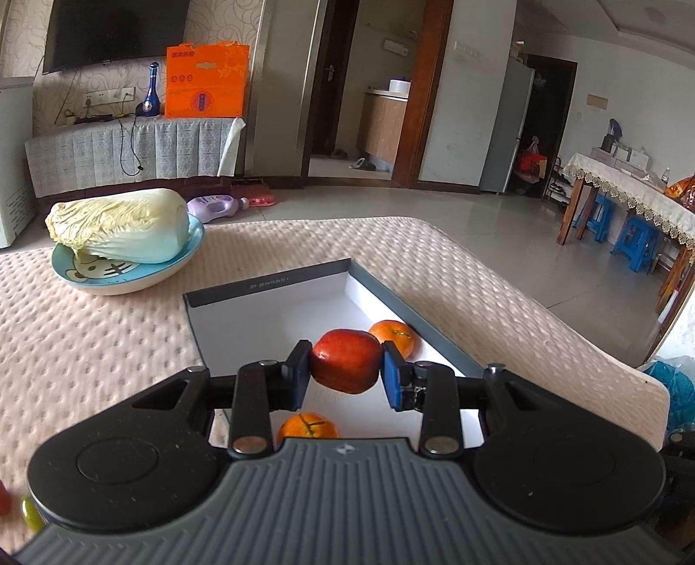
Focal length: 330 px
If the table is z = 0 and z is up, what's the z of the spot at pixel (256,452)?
Its height is 14.1 cm.

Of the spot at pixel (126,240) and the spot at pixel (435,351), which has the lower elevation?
It's the spot at pixel (435,351).

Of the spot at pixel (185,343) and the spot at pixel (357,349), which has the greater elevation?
It's the spot at pixel (357,349).

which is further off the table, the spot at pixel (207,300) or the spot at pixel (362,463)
The spot at pixel (362,463) is higher.

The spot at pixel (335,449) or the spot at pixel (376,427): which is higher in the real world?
The spot at pixel (335,449) is higher.

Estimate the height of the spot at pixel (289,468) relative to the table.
Its height is 14.4 cm.

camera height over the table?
The camera is at 20.4 cm.

